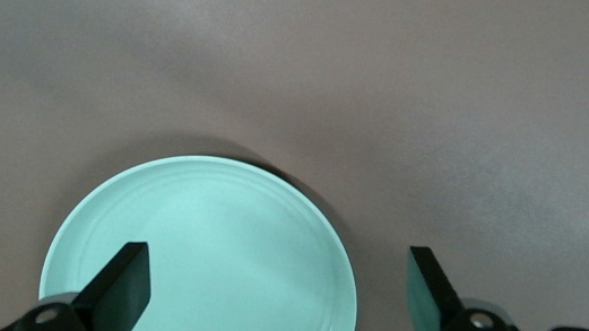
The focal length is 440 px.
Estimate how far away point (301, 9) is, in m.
0.286
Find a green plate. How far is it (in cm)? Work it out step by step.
Location: (253, 288)
Opposite edges: (45, 262), (348, 262)
Size in the image = 348 - 45 = 303 px
Actual size ≈ 18.9 cm
Depth = focal length × actual size / size in the image = 440 × 18.9 / 303 = 27.4 cm
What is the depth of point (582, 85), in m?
0.299
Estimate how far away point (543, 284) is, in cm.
31.4
